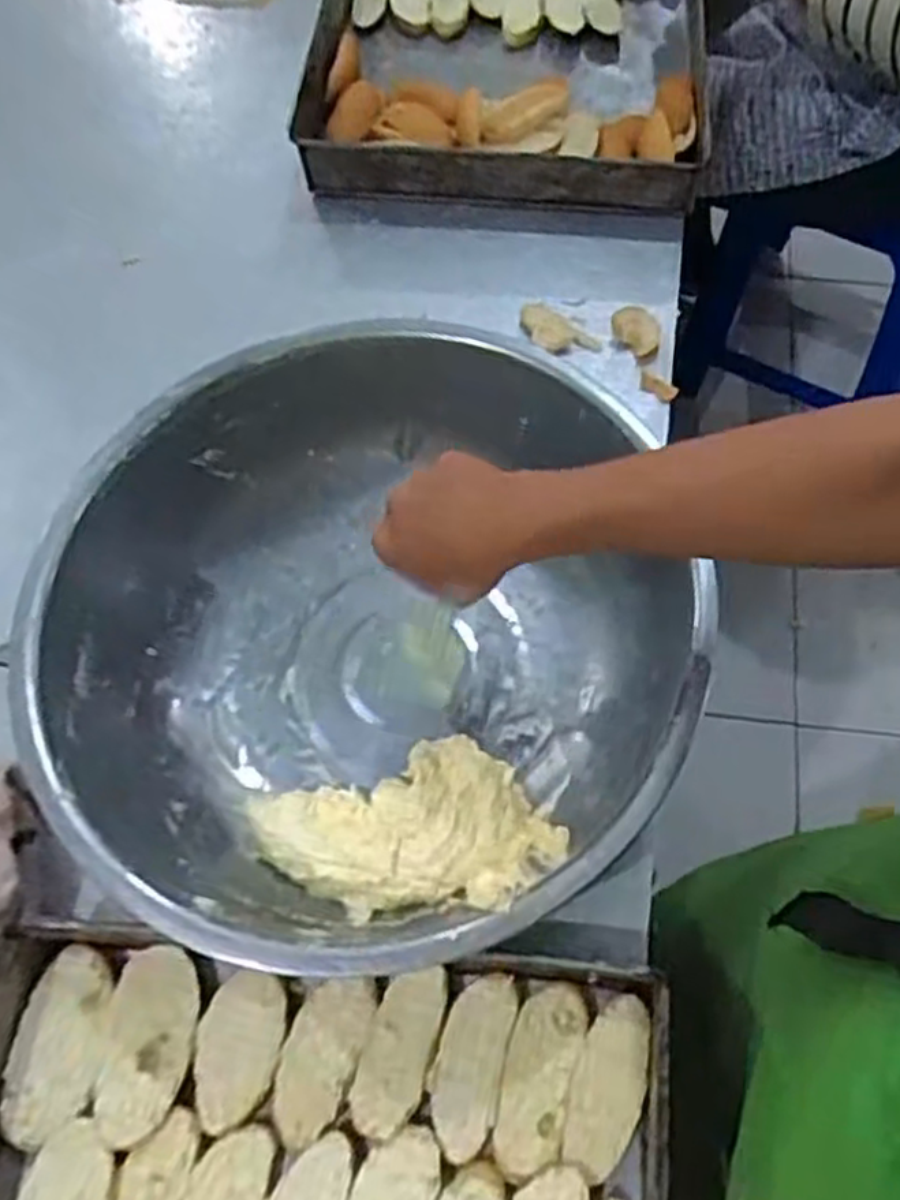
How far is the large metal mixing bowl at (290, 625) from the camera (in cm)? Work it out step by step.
Edges: (10, 642), (716, 642)
True size ≈ 42.5 cm
Apparent size = 716 - 10 = 706 px
Focal length ≈ 950 px
Distance = focal length * true size / apparent size = 950 * 42.5 / 706 = 57.2 cm
